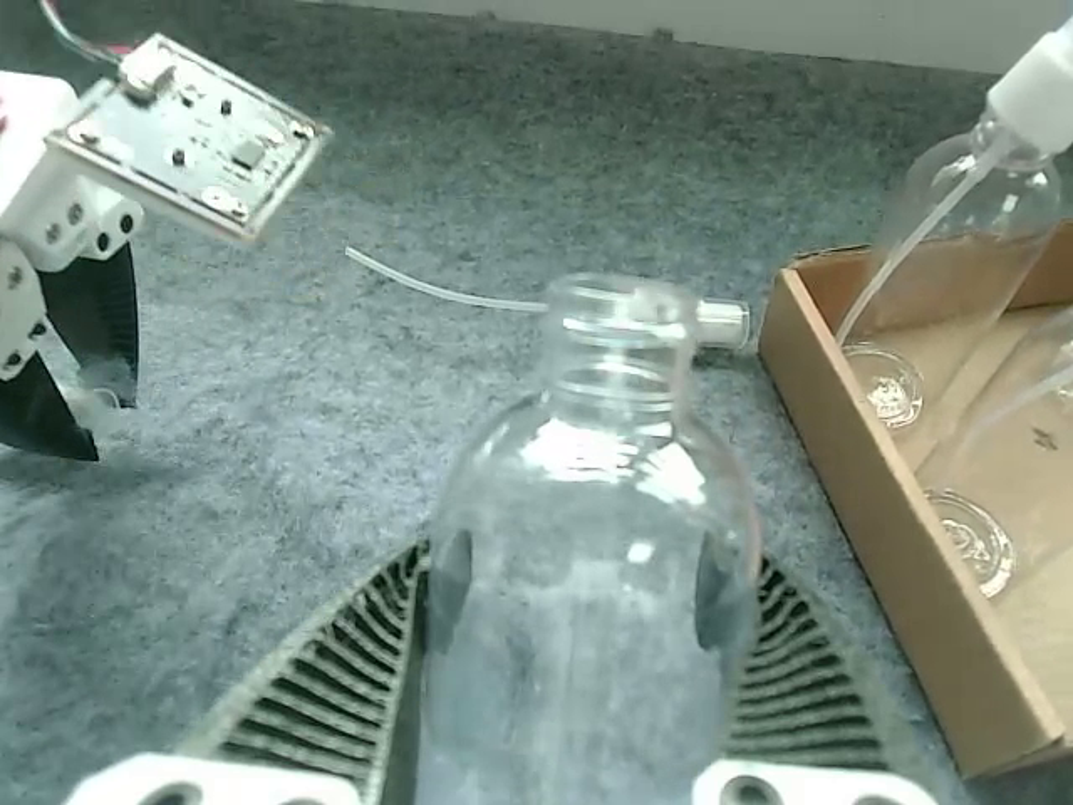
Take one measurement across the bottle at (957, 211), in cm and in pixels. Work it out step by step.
Real span: about 3.9 cm
Edges: (906, 179), (1033, 260)
Apparent span = sqrt((1033 - 906)^2 + (260 - 179)^2) = 151 px
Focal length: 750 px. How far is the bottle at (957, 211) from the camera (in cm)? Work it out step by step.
Distance from the camera = focal length * real span / apparent span = 750 * 3.9 / 151 = 19.4 cm
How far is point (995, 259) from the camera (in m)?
0.203
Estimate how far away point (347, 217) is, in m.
0.324
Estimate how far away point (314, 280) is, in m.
0.299
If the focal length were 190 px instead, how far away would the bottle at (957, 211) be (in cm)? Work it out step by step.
Distance from the camera = focal length * real span / apparent span = 190 * 3.9 / 151 = 4.9 cm
